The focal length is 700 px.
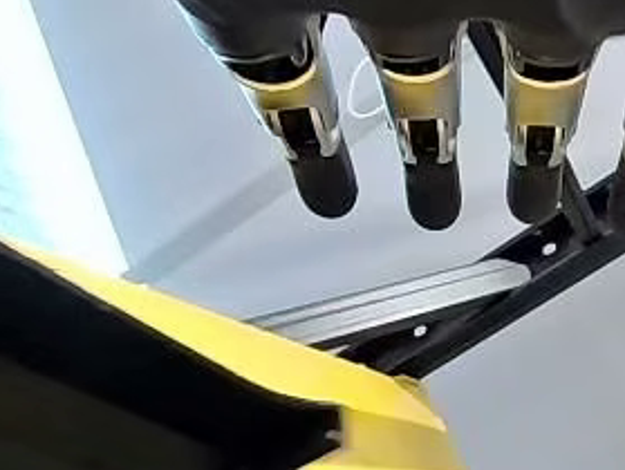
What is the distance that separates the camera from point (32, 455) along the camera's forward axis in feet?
0.652

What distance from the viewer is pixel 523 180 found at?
18.5cm

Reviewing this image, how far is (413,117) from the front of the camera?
173mm

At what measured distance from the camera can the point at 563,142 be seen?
172 mm

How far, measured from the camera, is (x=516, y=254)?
544mm

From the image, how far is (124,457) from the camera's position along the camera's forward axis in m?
0.216

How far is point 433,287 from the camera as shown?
0.532 meters

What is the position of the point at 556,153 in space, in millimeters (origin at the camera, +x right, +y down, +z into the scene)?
(61, -21, 176)

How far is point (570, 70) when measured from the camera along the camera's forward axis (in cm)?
14.4

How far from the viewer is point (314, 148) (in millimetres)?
172
